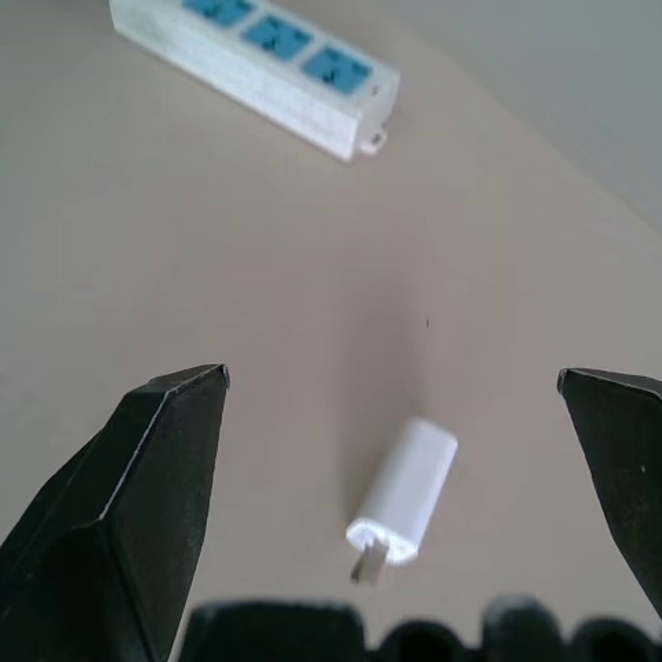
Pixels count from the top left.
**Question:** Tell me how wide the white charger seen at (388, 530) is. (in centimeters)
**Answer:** Close to 2.4 cm.

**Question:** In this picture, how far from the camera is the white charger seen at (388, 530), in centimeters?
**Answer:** Roughly 20.1 cm.

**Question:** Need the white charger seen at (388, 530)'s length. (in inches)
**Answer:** Best guess, 2.8 in.

